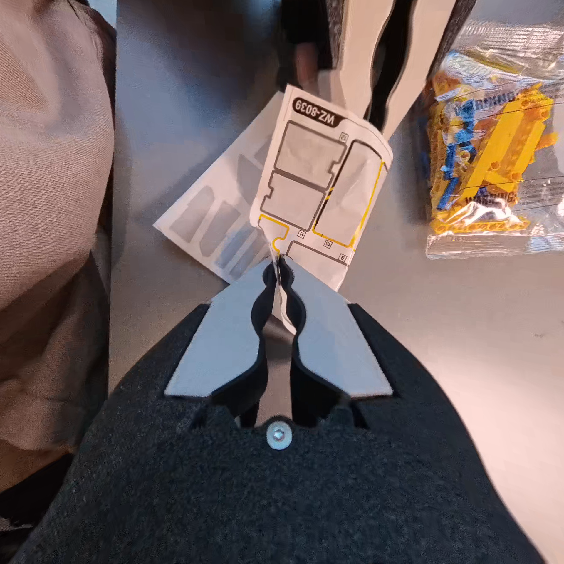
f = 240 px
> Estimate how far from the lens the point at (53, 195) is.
The depth is 101 millimeters.
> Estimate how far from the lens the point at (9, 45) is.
The depth is 106 millimeters.
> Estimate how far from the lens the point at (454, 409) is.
The depth is 60 millimeters.
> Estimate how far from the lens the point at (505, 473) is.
The depth is 174 millimeters.
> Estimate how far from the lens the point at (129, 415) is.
The depth is 59 millimeters.
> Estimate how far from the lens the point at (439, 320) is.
The depth is 177 millimeters.
